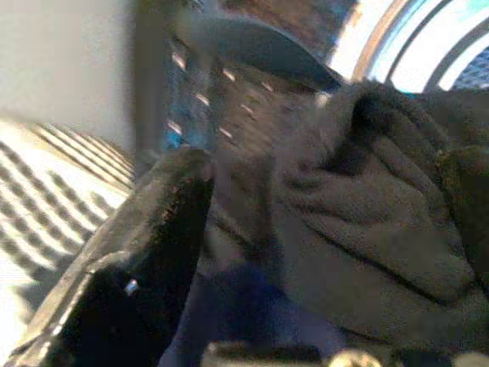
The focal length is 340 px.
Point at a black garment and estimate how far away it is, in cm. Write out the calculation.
Pixel: (342, 216)
Opposite edges: (351, 332), (393, 90)
Span in pixels = √((393 - 351)² + (332 - 90)²) = 246 px
Physical span ≈ 6.9 cm
Depth = focal length × physical span / span in pixels = 340 × 6.9 / 246 = 9.5 cm
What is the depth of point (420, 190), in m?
0.10
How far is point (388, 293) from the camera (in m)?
0.09
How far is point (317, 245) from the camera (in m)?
0.10
